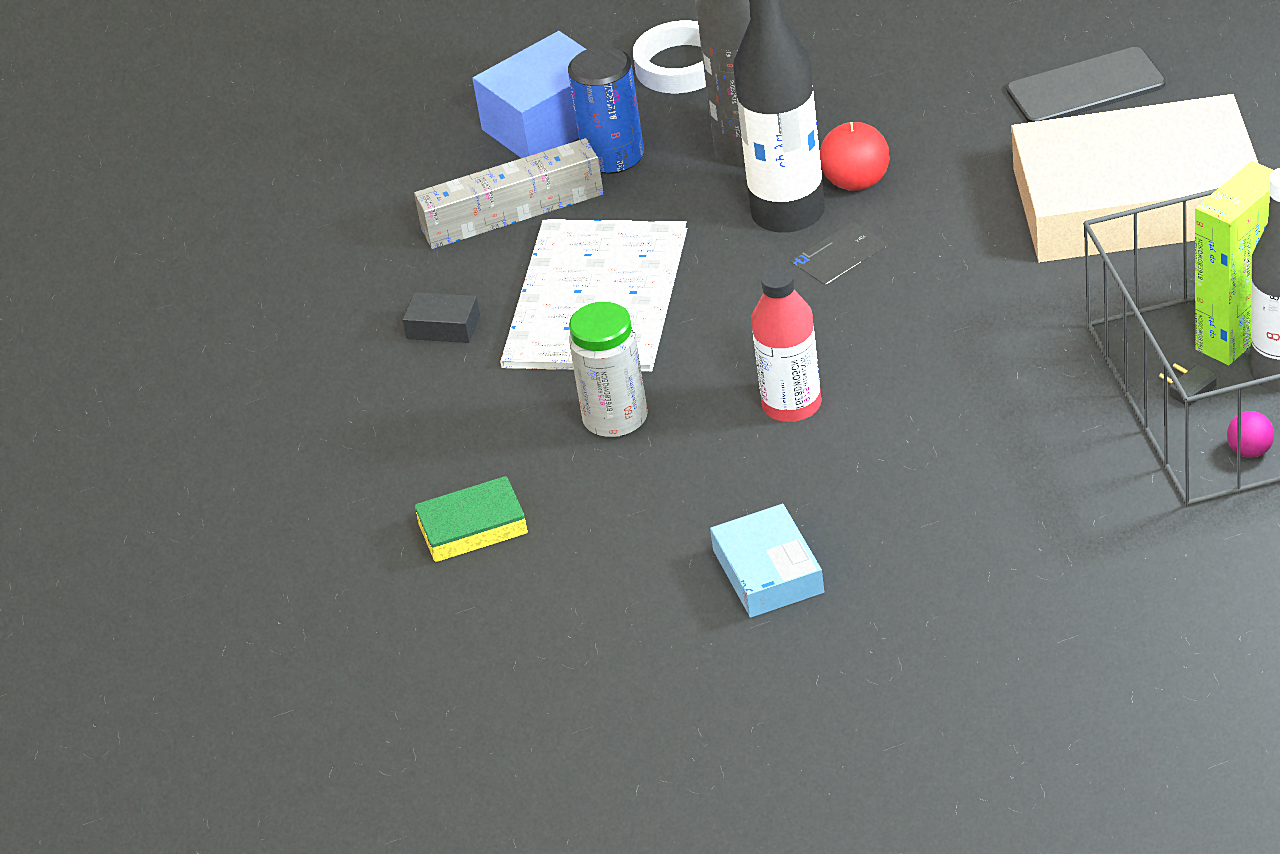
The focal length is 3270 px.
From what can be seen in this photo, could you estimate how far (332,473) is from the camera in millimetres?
3133

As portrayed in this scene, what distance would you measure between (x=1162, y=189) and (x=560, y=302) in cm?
60.4

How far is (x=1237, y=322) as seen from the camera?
3073 mm

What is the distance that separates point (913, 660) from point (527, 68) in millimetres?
913

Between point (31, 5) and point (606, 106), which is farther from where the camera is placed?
point (31, 5)

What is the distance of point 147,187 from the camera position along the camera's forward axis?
11.506 ft

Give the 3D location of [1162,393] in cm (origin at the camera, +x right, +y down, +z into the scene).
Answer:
(49.2, -3.2, 308.0)

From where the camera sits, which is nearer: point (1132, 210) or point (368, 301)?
point (1132, 210)

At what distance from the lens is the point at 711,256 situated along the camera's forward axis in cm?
330.9

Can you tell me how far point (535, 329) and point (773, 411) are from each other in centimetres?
27.7

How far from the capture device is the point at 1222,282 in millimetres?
3035

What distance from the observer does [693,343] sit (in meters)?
3.212

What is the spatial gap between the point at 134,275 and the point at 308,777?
2.486 ft

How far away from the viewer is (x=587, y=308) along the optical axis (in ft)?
10.088

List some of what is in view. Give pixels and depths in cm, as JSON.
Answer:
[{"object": "box", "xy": [1228, 261], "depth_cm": 301.2}, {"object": "can", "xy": [607, 107], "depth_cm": 336.8}]

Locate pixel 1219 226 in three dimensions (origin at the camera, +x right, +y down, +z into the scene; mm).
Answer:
(530, -183, 2994)

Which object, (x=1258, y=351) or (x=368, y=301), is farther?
(x=368, y=301)

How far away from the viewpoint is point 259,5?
3.740 metres
